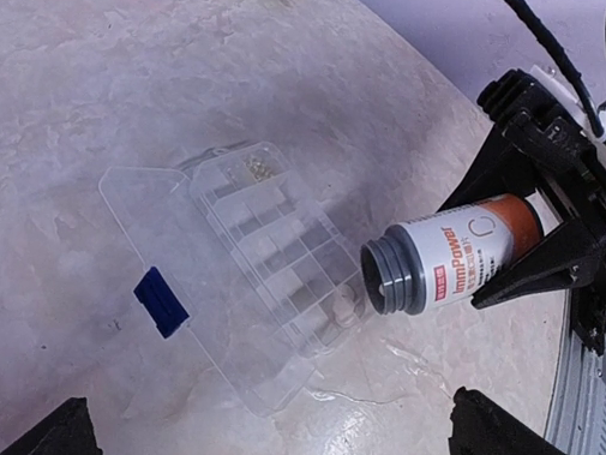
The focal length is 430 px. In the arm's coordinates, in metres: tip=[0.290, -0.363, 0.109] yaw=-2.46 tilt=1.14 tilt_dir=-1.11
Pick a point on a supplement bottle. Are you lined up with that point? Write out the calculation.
Supplement bottle: pixel (456, 265)
Where the gripper would land, going straight down: (176, 449)
Error right in the picture ≈ 0.111 m
Error up in the picture ≈ 0.078 m
Picture right, in the arm's axes = (cos(yaw), sin(yaw)) = (cos(-2.46), sin(-2.46)) = (-0.777, -0.630)
Picture up, in the arm's axes = (-sin(yaw), cos(yaw)) = (0.630, -0.777)
Move = error right × picture right + error up × picture up = 0.111 × (-0.777, -0.630) + 0.078 × (0.630, -0.777) = (-0.037, -0.131) m
Target = tip + move = (0.290, -0.363) + (-0.037, -0.131) = (0.253, -0.494) m
Distance to move = √((-0.037)² + (-0.131)²) = 0.136 m
Lined up (within 0.02 m)? 0.136 ≥ 0.02, so no
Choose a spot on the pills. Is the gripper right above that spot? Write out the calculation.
Pills: pixel (256, 168)
Where the gripper would land, going straight down: (176, 449)
Error right in the picture ≈ 0.036 m
Error up in the picture ≈ 0.177 m
Picture right, in the arm's axes = (cos(yaw), sin(yaw)) = (cos(-2.46), sin(-2.46)) = (-0.777, -0.630)
Picture up, in the arm's axes = (-sin(yaw), cos(yaw)) = (0.630, -0.777)
Move = error right × picture right + error up × picture up = 0.036 × (-0.777, -0.630) + 0.177 × (0.630, -0.777) = (0.084, -0.160) m
Target = tip + move = (0.290, -0.363) + (0.084, -0.160) = (0.374, -0.523) m
Distance to move = √(0.084² + (-0.160)²) = 0.181 m
Lined up (within 0.02 m)? 0.181 ≥ 0.02, so no
